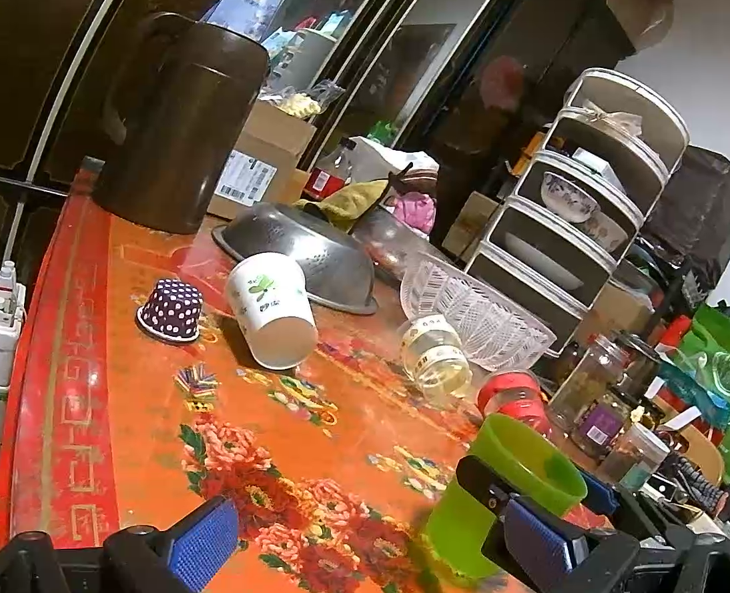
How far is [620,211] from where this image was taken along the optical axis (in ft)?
2.530

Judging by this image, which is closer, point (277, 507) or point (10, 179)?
point (277, 507)

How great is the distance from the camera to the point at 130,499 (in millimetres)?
198

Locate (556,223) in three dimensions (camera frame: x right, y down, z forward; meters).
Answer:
(0.316, -0.130, 0.783)

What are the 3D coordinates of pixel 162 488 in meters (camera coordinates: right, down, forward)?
(-0.100, 0.091, 0.216)

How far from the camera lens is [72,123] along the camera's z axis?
0.986m

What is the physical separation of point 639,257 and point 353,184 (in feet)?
2.492

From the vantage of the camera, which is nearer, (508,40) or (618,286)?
(618,286)

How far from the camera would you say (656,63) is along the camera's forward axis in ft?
5.265

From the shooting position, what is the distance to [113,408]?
25.0 cm

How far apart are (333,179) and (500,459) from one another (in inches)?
28.00

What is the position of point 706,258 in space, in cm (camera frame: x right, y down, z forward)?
(93.4, -14.9, 113.7)

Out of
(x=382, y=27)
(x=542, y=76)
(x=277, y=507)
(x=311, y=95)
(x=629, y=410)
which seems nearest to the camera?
(x=277, y=507)

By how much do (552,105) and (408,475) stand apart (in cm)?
170.5

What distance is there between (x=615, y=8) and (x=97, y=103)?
5.720 feet

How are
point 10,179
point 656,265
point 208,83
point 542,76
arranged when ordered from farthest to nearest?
point 542,76
point 656,265
point 10,179
point 208,83

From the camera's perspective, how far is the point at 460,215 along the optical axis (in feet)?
5.355

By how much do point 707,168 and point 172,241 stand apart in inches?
52.07

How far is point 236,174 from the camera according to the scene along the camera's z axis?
75.2cm

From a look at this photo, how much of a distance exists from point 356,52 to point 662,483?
4.082 feet

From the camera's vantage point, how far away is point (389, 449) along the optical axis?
0.369m

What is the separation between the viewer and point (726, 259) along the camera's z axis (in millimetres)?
1180
